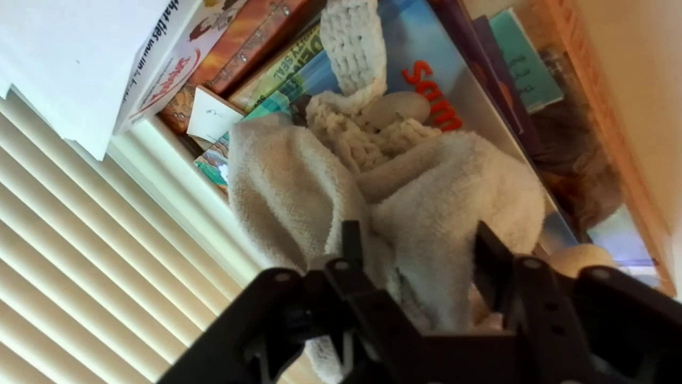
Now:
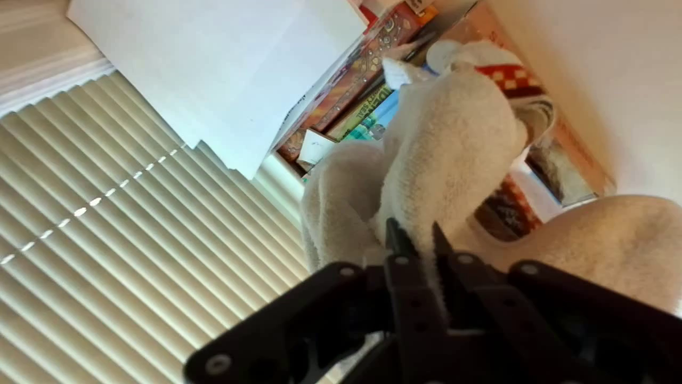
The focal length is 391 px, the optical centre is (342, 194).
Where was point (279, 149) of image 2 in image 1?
[160, 112]
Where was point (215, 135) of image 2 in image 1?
[29, 79]
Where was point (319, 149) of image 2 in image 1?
[218, 121]
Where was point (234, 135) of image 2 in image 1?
[58, 83]
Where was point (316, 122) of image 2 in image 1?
[212, 78]
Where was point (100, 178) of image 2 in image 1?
out of view
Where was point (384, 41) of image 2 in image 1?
out of view
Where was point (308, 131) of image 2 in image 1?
[198, 90]
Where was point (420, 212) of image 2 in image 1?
moved
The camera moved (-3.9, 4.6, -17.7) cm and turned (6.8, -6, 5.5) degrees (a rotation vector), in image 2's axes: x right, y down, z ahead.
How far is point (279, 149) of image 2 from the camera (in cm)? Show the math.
Same point in image 1: (160, 112)
Lens distortion: small
With the camera's turn undone = (160, 112) rotated by (-6.8, 6, -5.5) degrees = (206, 177)
Disparity in x = 206 - 279 = -73 px
Pixels from centre = 206 - 342 = -136 px
Depth = (focal length * move right - pixels from centre * move ahead) / disparity = (391 * (-3.9) - (-136) * (-17.7)) / (-73) = (-1524.9 - 2407.2) / (-73) = -3932.1 / (-73) = 53.9 cm
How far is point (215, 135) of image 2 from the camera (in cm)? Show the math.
Same point in image 1: (29, 79)
Lens distortion: small
With the camera's turn undone = (29, 79) rotated by (-6.8, 6, -5.5) degrees = (91, 160)
Disparity in x = 91 - 215 = -124 px
Pixels from centre = 91 - 342 = -251 px
Depth = (focal length * move right - pixels from centre * move ahead) / disparity = (391 * (-3.9) - (-251) * (-17.7)) / (-124) = (-1524.9 - 4442.7) / (-124) = -5967.6 / (-124) = 48.1 cm
